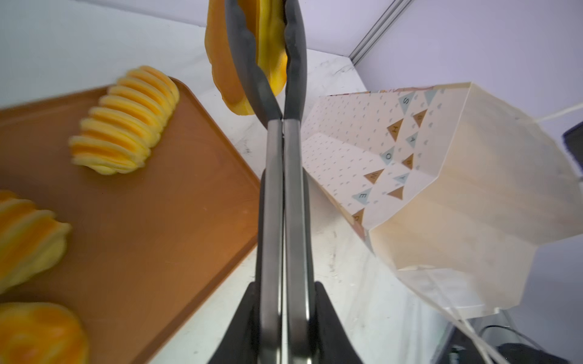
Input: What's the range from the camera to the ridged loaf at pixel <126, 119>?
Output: It's 224 mm away.
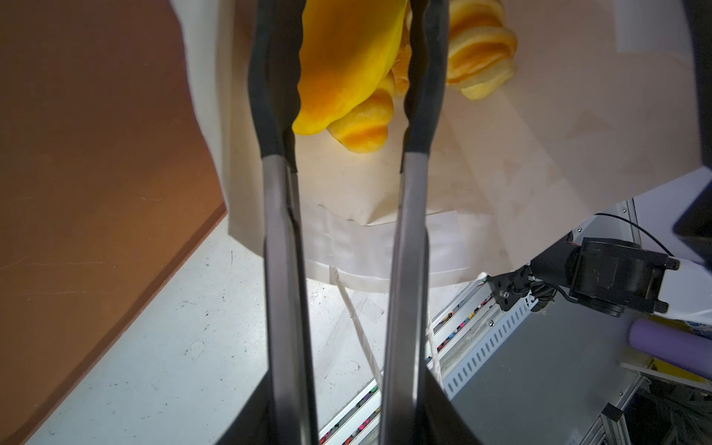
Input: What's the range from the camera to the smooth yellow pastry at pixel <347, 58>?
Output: It's 147 mm away.
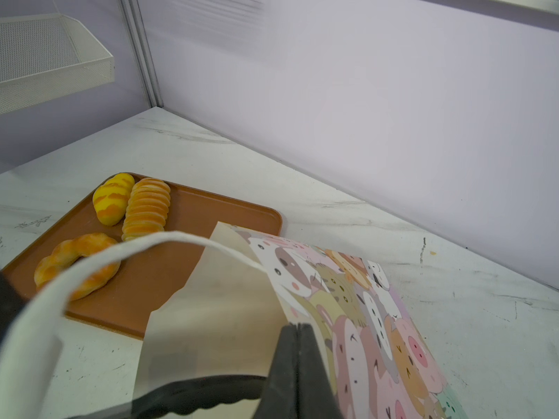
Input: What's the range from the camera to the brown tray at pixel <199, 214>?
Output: It's 486 mm away.
